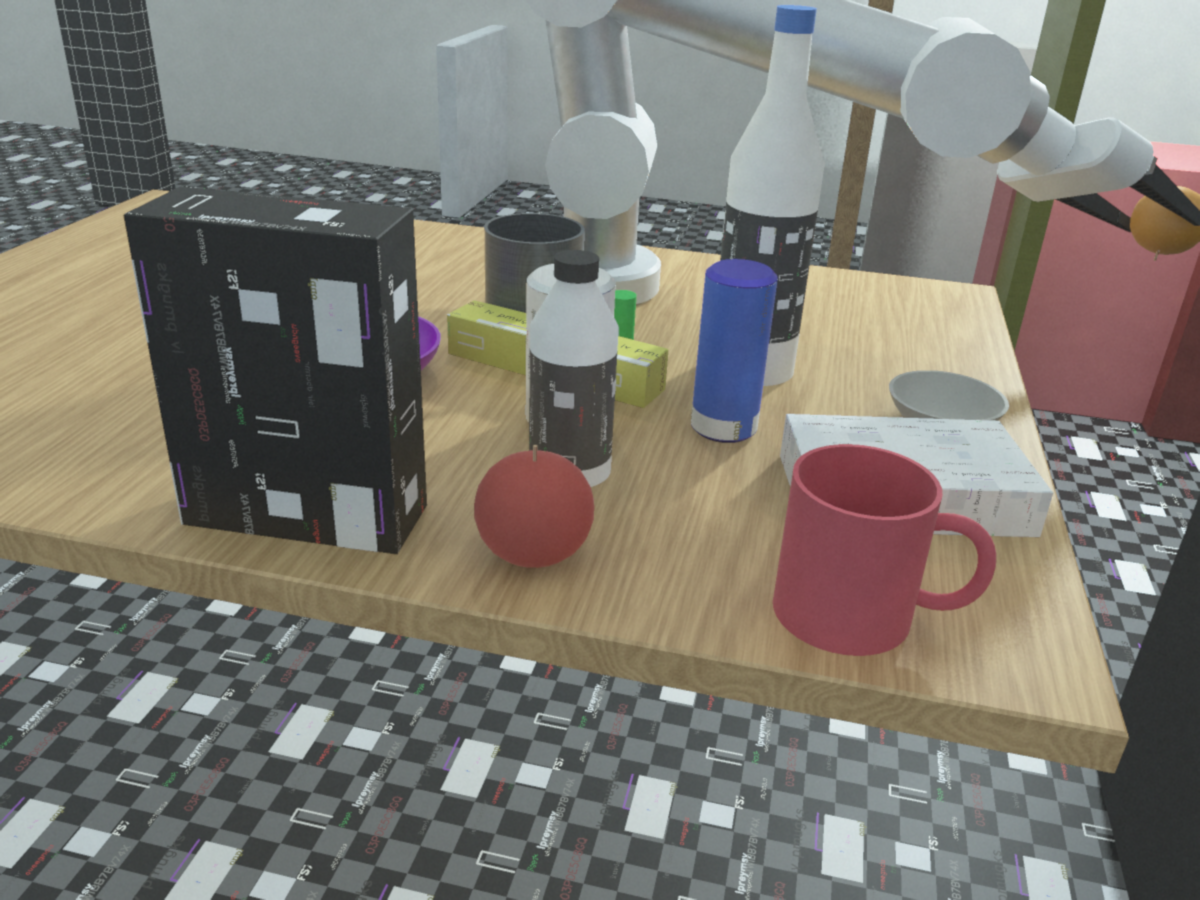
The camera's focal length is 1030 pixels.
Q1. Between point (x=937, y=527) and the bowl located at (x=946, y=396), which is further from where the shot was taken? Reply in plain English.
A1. The bowl located at (x=946, y=396) is deeper.

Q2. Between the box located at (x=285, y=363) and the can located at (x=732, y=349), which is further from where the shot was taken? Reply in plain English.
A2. The can is deeper.

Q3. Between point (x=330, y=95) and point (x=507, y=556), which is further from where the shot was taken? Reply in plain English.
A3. Point (x=330, y=95) is deeper.

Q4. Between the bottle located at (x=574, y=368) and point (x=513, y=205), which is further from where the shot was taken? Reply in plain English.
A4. Point (x=513, y=205) is deeper.

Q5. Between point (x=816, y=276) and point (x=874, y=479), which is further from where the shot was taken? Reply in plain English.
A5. Point (x=816, y=276) is deeper.

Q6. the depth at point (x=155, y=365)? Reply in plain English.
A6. That's 0.616 metres.

